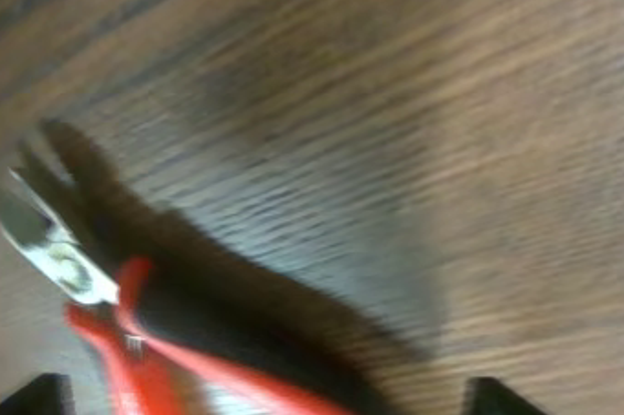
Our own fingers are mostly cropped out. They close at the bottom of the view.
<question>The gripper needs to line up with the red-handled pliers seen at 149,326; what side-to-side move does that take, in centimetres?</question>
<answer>2.1 cm to the left</answer>
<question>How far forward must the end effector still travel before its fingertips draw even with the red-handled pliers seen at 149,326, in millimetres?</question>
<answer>Approximately 18 mm</answer>
